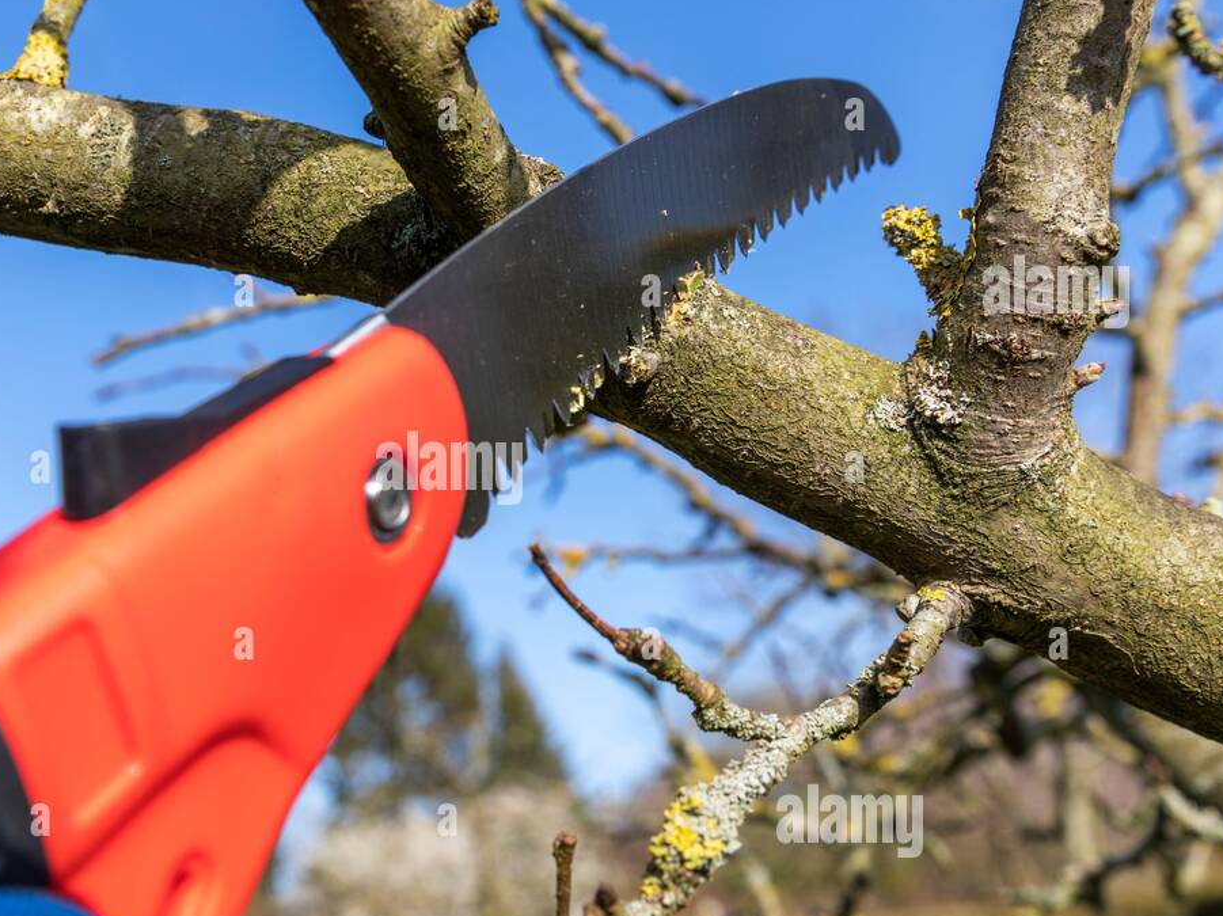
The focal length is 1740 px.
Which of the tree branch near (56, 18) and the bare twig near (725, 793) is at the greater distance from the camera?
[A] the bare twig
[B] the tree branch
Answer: B
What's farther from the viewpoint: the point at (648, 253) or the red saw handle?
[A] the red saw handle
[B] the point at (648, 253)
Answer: B
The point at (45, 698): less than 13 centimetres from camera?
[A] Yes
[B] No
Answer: B
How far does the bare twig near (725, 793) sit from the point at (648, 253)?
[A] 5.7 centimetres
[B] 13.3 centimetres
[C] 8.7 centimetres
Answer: B
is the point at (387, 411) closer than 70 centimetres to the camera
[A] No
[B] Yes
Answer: B
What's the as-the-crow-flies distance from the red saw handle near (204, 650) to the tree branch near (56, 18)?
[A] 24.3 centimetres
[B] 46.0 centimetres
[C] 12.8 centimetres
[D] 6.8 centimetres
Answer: A
